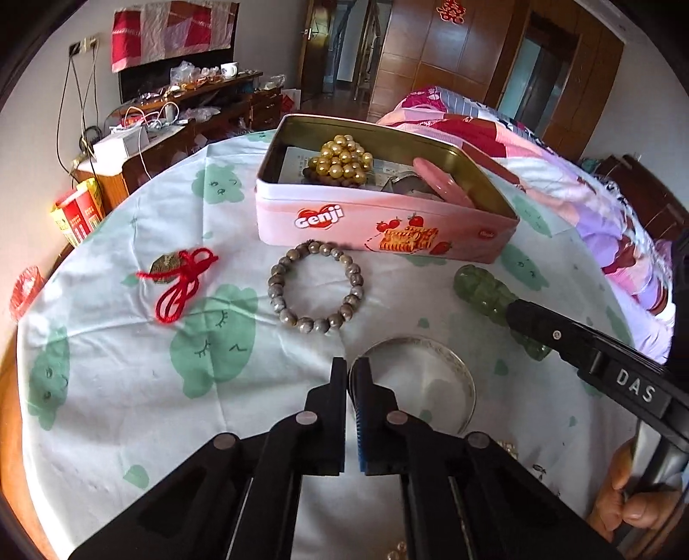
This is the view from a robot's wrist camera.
(1) Out of the red-corded charm seen at (x=180, y=272) and the table seen at (x=129, y=345), which is closer in?
A) the table
B) the red-corded charm
Solution: A)
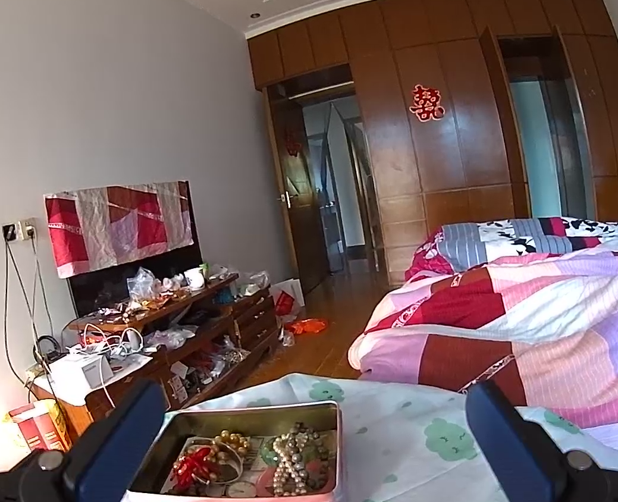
(2) Out of the pink quilt seen at (x=591, y=313) and pixel (x=144, y=3), which is closer in?
A) pixel (x=144, y=3)
B) the pink quilt seen at (x=591, y=313)
Solution: B)
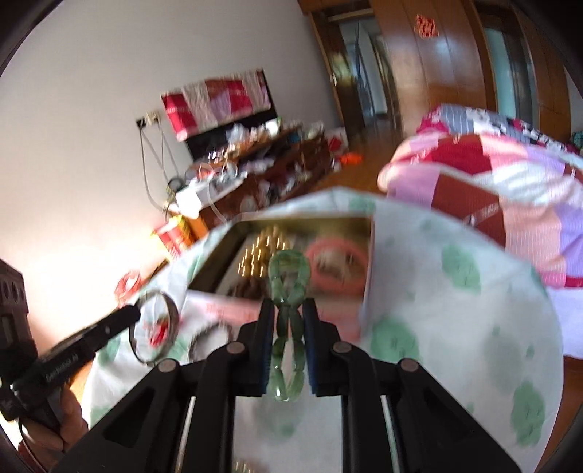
(3) Out of pixel (x=286, y=199) and pixel (x=231, y=367), which is closer in?
A) pixel (x=286, y=199)
B) pixel (x=231, y=367)
Solution: B)
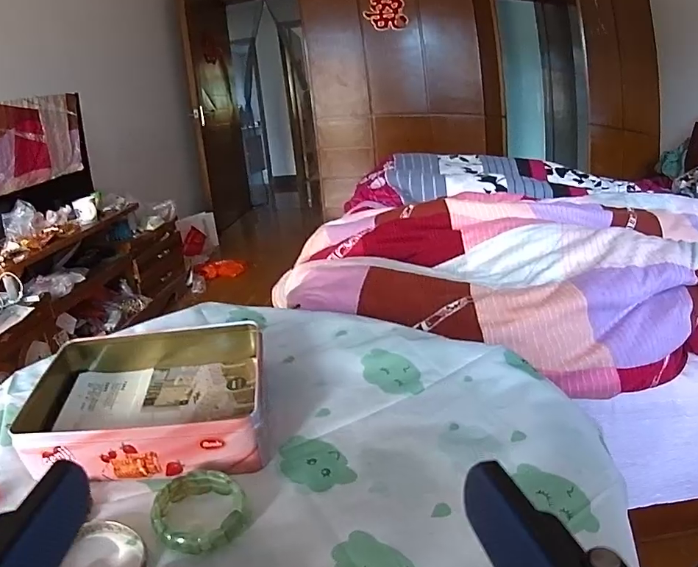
(4) Out of the bed seen at (x=618, y=303) and the open pink Genji tin seen at (x=147, y=455), which is closer in?
A) the bed
B) the open pink Genji tin
Solution: B)
